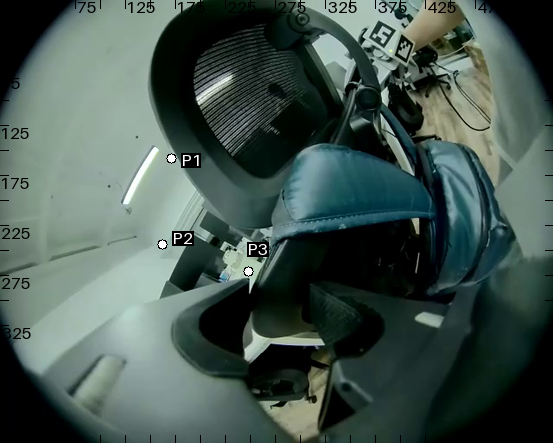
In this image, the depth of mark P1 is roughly 232.8 centimetres.
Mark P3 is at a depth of 62.6 centimetres.
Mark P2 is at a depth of 258.7 centimetres.
